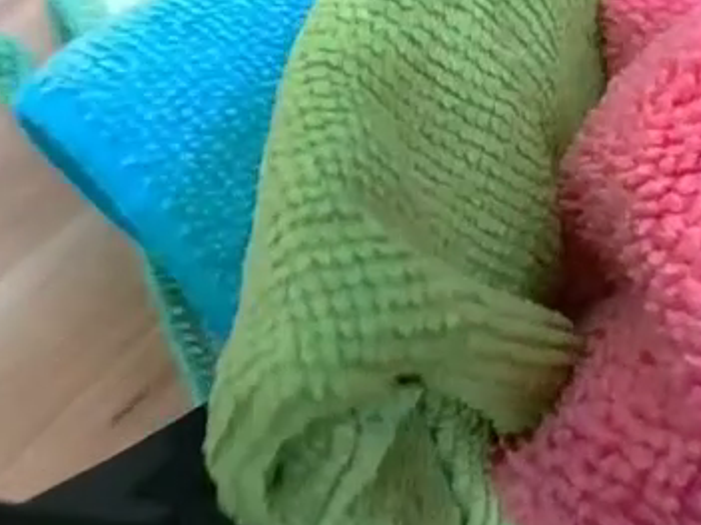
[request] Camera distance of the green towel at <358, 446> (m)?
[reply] Its depth is about 0.069 metres.
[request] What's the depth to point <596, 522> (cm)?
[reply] Roughly 6.3 centimetres from the viewpoint.
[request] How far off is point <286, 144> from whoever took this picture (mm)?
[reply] The depth is 73 millimetres.
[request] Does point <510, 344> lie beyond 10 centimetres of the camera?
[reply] no
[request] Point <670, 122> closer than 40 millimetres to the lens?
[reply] no
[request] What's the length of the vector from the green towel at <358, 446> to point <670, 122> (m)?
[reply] The distance is about 0.048 metres.
